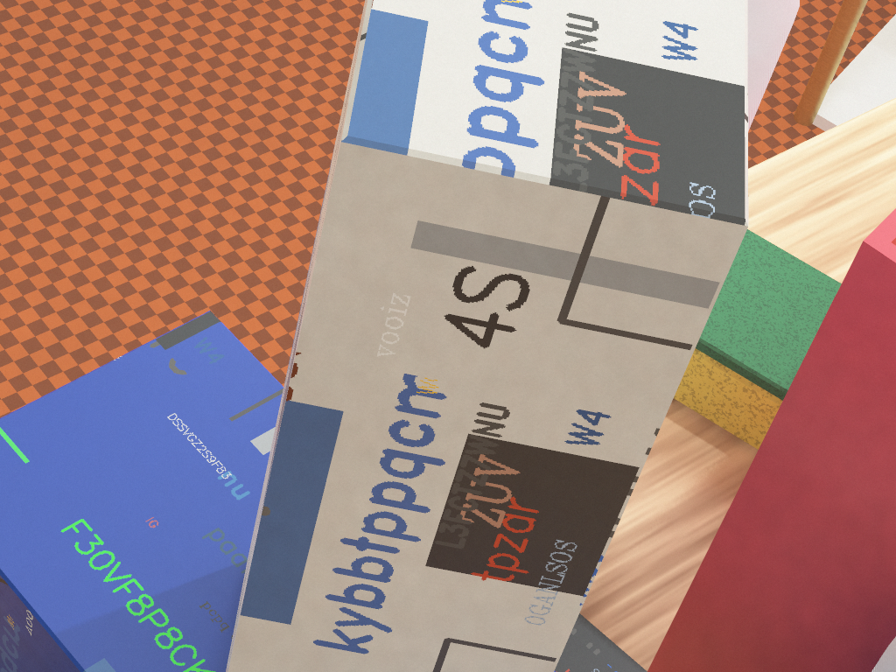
Would you say point (235, 342) or point (196, 208) is farther from the camera? Answer in a sentence.
Answer: Looking at point (235, 342) and point (196, 208), the one further back is point (196, 208).
whats closer to the camera point (822, 392) or point (123, 219)
Answer in a sentence.
Answer: Between point (822, 392) and point (123, 219), the lens is nearest to point (822, 392).
From the camera, how far is point (216, 506)? Tell me briefly.
Answer: Point (216, 506) appears at a camera distance of 53.4cm.
what depth is point (298, 602) at
Tell me briefly.
Answer: The estimated depth of point (298, 602) from the camera is 41.5cm.
Estimate the distance between the camera and point (448, 415). Tell me briefly.
Answer: The distance from the camera to point (448, 415) is 36.7cm.
How far is point (123, 219) from point (196, 208)? Tell me briefly.
Answer: The distance separating point (123, 219) and point (196, 208) is roughly 6.6cm.
Please estimate how far point (448, 415) lies from point (216, 506). Tell me briefly.
Answer: The straight-line distance between point (448, 415) and point (216, 506) is 18.0cm.
